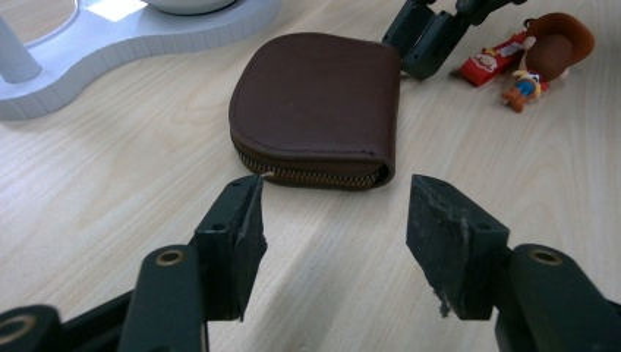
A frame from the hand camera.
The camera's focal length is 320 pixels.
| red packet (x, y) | column 492, row 56 |
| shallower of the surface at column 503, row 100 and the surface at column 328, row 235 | surface at column 328, row 235 |
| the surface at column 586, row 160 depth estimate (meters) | 0.18 |
